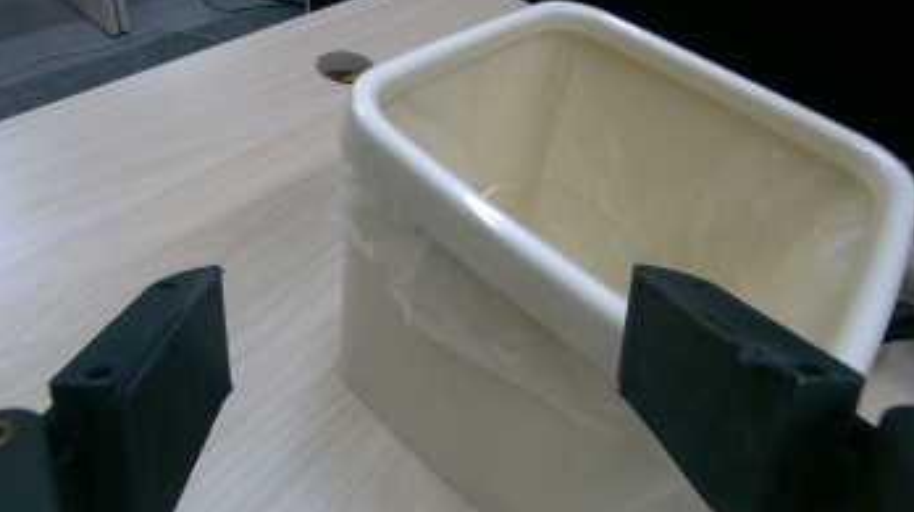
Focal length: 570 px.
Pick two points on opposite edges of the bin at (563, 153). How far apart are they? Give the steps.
True size ≈ 21.0 cm
Edges: (473, 504), (697, 56)
Apparent size = √((697 − 473)² + (504 − 56)²) = 501 px
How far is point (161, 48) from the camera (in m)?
1.607
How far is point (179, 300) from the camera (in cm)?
8.4
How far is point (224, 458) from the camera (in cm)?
24.9
